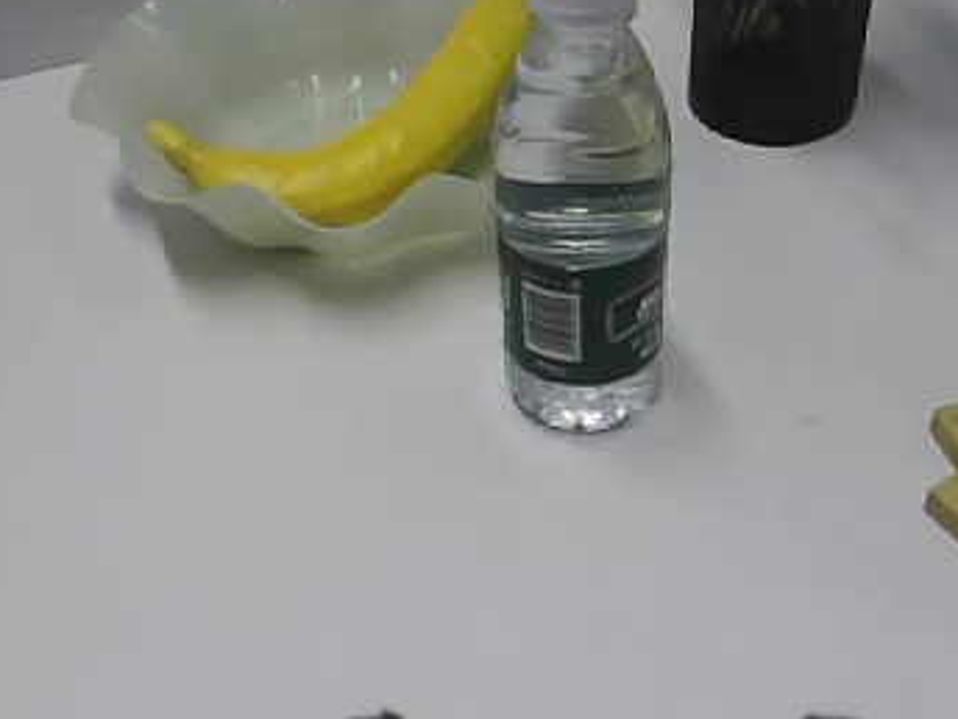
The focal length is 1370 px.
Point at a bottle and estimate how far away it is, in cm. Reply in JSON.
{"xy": [580, 121], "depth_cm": 40.9}
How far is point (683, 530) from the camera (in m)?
0.461
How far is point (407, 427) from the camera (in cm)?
49.7
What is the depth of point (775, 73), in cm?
59.5
